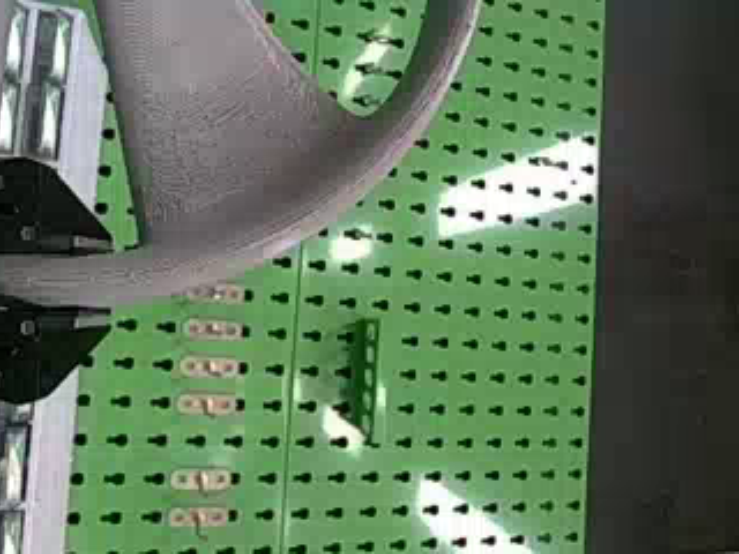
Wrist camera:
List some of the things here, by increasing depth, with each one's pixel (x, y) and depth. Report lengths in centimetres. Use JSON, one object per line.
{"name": "white light fixture", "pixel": [15, 58], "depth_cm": 49.1}
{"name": "white light fixture", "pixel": [47, 135], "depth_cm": 49.2}
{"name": "white light fixture", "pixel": [63, 24], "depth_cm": 50.5}
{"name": "green perforated pegboard", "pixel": [412, 377], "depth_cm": 74.6}

